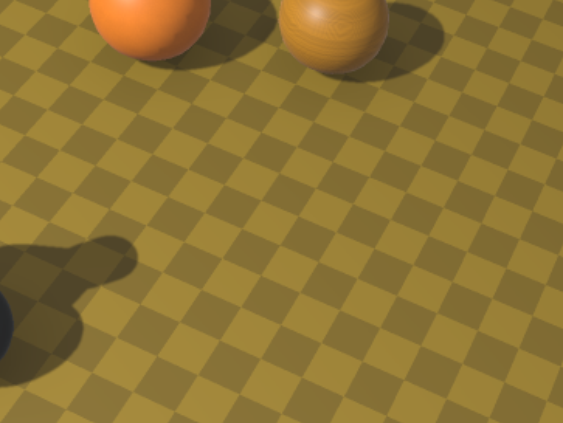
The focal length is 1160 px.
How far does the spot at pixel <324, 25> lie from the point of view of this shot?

739 mm.

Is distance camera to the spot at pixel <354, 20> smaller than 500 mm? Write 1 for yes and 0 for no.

0

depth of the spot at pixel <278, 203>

714 mm.

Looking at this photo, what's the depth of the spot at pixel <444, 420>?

626 mm.

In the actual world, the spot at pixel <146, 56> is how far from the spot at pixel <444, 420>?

306 mm.

